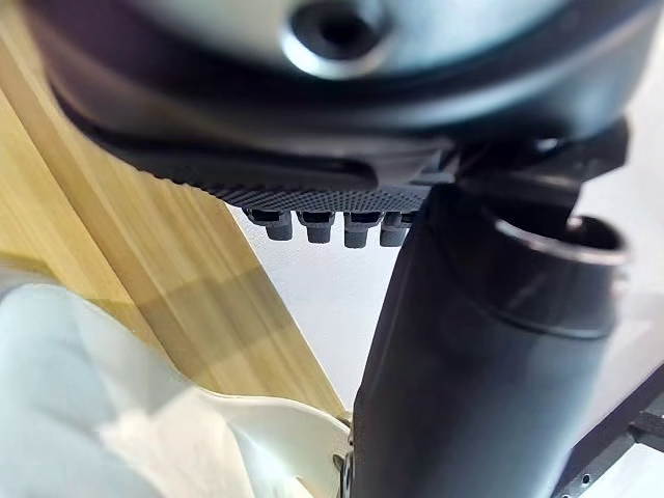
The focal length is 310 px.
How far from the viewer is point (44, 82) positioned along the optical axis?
15.0 centimetres

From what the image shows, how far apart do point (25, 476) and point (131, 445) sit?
4.2cm

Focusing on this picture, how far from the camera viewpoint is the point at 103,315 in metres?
0.147

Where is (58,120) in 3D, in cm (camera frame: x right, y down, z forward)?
(-14.4, -7.2, 15.2)

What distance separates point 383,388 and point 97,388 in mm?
166

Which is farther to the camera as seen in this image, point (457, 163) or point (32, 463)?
point (32, 463)

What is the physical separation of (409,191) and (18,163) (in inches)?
7.54

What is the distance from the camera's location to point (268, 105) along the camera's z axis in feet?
0.149

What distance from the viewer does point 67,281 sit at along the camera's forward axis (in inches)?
5.78

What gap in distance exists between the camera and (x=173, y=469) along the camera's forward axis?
161mm

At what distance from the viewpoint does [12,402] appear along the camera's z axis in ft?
0.437

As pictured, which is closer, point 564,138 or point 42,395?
point 564,138

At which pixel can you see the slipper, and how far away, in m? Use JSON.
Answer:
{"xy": [275, 441], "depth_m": 0.187}

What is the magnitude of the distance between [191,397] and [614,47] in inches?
7.86

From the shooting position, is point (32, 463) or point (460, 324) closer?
point (460, 324)

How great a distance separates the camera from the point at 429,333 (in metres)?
0.051

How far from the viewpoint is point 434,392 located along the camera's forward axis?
47 mm

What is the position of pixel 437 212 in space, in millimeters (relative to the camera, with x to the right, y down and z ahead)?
(17, -10, 56)
